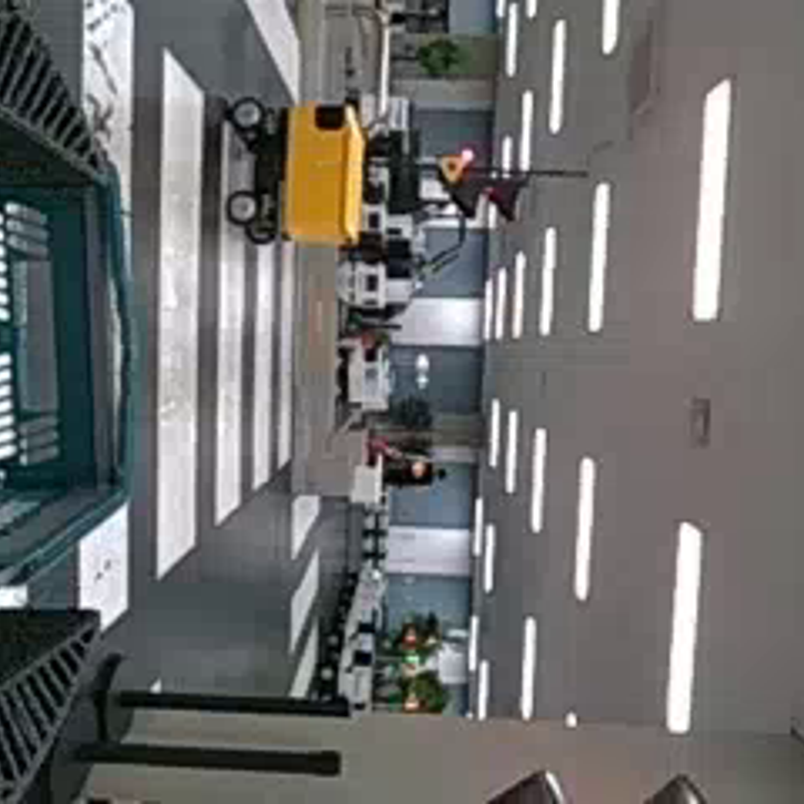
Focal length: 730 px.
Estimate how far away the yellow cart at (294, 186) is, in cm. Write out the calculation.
Physical span ≈ 69.0 cm
Edges: (293, 237), (297, 110)
Span in pixels = sqrt((297 - 293)^2 + (237 - 110)^2) = 127 px
Distance from the camera = focal length * physical span / span in pixels = 730 * 69.0 / 127 = 396.6 cm
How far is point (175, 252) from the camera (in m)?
3.216
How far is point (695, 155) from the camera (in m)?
4.267
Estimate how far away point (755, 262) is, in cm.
345.4
